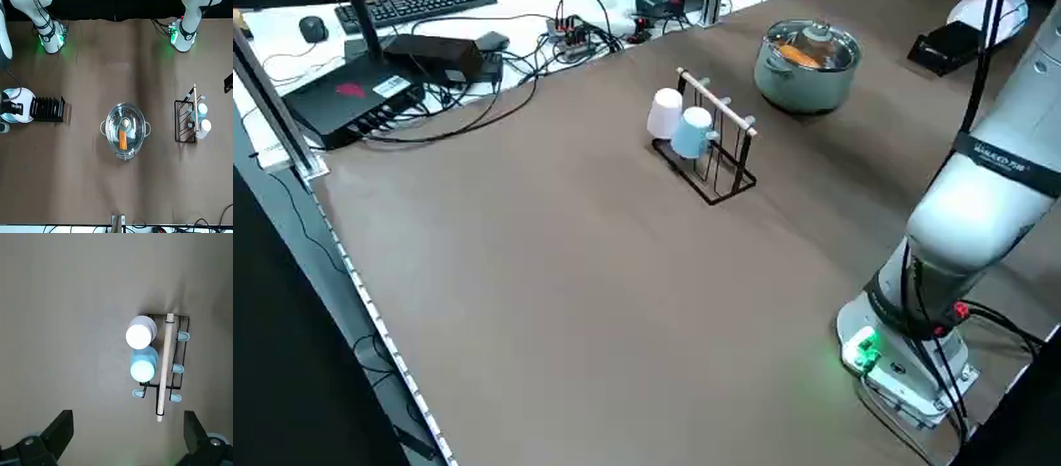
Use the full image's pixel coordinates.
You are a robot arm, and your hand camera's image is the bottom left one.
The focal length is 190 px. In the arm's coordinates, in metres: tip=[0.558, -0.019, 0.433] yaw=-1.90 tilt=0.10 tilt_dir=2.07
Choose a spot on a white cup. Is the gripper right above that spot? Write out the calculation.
White cup: pixel (141, 335)
Where the gripper would land: (146, 347)
Error right in the image ≈ -0.010 m
Error up in the image ≈ 0.036 m
Image right, in the arm's axes = (cos(yaw), sin(yaw)) = (cos(-1.90), sin(-1.90)) = (-0.323, -0.946)
Image up, in the arm's axes = (-sin(yaw), cos(yaw)) = (0.946, -0.323)
Move = error right × image right + error up × image up = -0.010 × (-0.323, -0.946) + 0.036 × (0.946, -0.323) = (0.037, -0.002) m
New position = tip + move = (0.558, -0.019) + (0.037, -0.002) = (0.595, -0.021) m
Distance to move = √(0.037² + (-0.002)²) = 0.037 m
Lined up (within 0.02 m)? 0.037 ≥ 0.02, so no
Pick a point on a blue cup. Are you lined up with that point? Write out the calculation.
Blue cup: pixel (143, 368)
Where the gripper would land: (146, 347)
Error right in the image ≈ -0.007 m
Error up in the image ≈ -0.039 m
Image right, in the arm's axes = (cos(yaw), sin(yaw)) = (cos(-1.90), sin(-1.90)) = (-0.323, -0.946)
Image up, in the arm's axes = (-sin(yaw), cos(yaw)) = (0.946, -0.323)
Move = error right × image right + error up × image up = -0.007 × (-0.323, -0.946) + (-0.039) × (0.946, -0.323) = (-0.035, 0.019) m
New position = tip + move = (0.558, -0.019) + (-0.035, 0.019) = (0.523, 0.000) m
Distance to move = √((-0.035)² + 0.019²) = 0.040 m
Lined up (within 0.02 m)? 0.040 ≥ 0.02, so no
